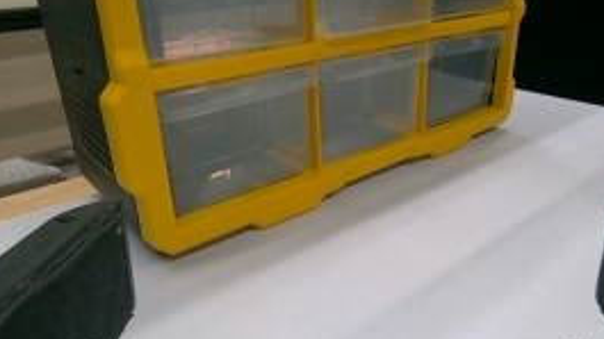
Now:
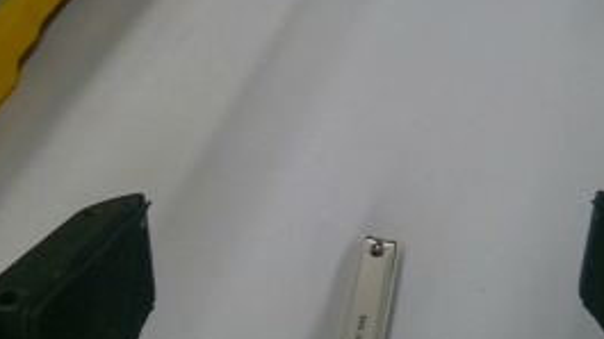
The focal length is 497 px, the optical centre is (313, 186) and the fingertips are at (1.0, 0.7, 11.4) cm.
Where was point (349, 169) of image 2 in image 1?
[555, 311]
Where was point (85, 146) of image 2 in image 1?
[353, 248]
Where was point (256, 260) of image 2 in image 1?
out of view
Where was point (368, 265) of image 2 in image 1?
out of view
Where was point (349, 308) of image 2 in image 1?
out of view
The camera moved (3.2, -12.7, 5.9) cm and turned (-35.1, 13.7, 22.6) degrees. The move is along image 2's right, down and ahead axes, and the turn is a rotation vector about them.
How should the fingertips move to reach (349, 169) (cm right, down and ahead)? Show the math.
In image 1: (555, 311)
Lens distortion: small
Corrected for the turn = (555, 311) rotated by (35.1, -13.7, -22.6) degrees = (402, -79)
Parallax in y = -79 - 169 = -248 px
Pixels from centre = -79 - 186 = -265 px
Depth = (focal length * move down - pixels from centre * move ahead) / parallax = (497 * (-12.7) - (-265) * 5.9) / (-248) = (-6311.9 - (-1563.5)) / (-248) = -4748.4 / (-248) = 19.1 cm
Right of the camera = (x - centre x) * depth / focal length = (349 - 313) * 19.1 / 497 = 1.4 cm
Down from the camera = (y - centre y) * depth / focal length = (169 - 186) * 19.1 / 497 = -0.7 cm
From the fingertips = (right, down, depth) - fingertips = (1.4, -0.7, 19.1) - (1.0, 0.7, 11.4) = (0.4, -1.4, 7.7) cm
Between the fingers? no
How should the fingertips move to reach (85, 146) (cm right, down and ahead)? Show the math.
In image 1: (353, 248)
Lens distortion: small
Corrected for the turn = (353, 248) rotated by (35.1, -13.7, -22.6) degrees = (187, -69)
Parallax in y = -69 - 146 = -215 px
Pixels from centre = -69 - 186 = -255 px
Depth = (focal length * move down - pixels from centre * move ahead) / parallax = (497 * (-12.7) - (-255) * 5.9) / (-215) = (-6311.9 - (-1504.5)) / (-215) = -4807.4 / (-215) = 22.4 cm
Right of the camera = (x - centre x) * depth / focal length = (85 - 313) * 22.4 / 497 = -10.3 cm
Down from the camera = (y - centre y) * depth / focal length = (146 - 186) * 22.4 / 497 = -1.8 cm
From the fingertips = (right, down, depth) - fingertips = (-10.3, -1.8, 22.4) - (1.0, 0.7, 11.4) = (-11.3, -2.5, 11.0) cm
Between the fingers? no
